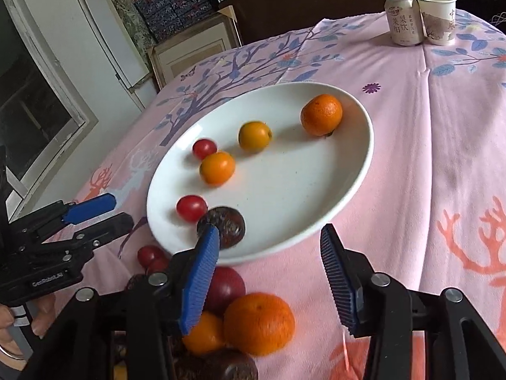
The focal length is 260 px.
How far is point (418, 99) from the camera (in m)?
0.269
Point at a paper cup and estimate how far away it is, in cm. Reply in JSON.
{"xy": [439, 18], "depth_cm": 30.2}
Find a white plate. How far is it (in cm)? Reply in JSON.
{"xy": [311, 190], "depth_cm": 23.5}
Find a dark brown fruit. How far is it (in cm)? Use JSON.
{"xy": [227, 225], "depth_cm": 21.1}
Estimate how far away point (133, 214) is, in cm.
33.0
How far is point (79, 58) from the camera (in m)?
1.062
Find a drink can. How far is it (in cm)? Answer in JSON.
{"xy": [402, 20], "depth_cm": 34.5}
